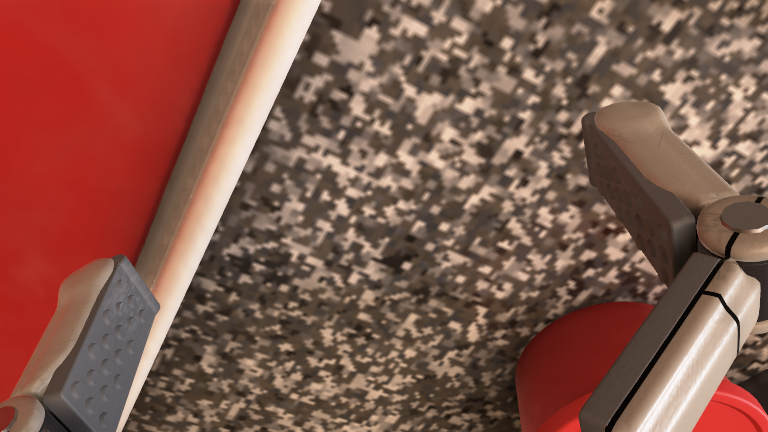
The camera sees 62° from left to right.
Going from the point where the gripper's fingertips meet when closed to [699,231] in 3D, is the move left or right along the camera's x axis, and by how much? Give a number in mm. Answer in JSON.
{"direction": "right", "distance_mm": 48}

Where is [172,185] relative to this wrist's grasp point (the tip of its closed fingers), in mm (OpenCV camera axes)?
(-80, -12, 133)

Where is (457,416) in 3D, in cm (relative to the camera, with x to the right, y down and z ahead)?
(4.2, 11.4, 36.7)

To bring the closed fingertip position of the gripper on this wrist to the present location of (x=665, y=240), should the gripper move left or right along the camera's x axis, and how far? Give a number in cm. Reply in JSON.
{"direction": "right", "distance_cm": 4.7}

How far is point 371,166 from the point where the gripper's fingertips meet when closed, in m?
0.143

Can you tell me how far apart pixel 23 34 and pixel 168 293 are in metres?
0.098

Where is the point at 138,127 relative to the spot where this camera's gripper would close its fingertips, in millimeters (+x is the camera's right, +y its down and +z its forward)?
(-83, -32, 105)

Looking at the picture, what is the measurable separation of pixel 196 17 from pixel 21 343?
0.587ft

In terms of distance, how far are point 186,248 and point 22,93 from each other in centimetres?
8.1

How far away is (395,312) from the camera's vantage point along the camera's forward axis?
31.9 centimetres

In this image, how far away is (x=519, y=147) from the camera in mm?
269

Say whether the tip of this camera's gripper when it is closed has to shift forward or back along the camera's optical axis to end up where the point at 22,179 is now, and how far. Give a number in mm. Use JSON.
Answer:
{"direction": "forward", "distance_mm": 115}

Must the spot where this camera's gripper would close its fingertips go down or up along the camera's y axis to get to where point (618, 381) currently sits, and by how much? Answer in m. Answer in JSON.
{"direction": "down", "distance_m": 0.019}

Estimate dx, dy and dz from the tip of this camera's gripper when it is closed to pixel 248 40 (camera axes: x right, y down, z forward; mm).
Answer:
(-42, -62, 99)

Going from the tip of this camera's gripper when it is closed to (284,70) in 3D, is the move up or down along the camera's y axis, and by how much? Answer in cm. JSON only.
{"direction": "up", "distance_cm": 4.1}

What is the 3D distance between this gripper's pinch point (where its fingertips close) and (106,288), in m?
0.049

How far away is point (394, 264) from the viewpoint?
302 millimetres

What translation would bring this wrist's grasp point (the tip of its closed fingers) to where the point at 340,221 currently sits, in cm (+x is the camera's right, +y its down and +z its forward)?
(-1.4, 0.3, 15.7)

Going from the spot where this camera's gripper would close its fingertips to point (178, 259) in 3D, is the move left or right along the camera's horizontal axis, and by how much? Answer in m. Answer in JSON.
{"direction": "left", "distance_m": 0.064}

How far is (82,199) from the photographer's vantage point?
9.85 inches
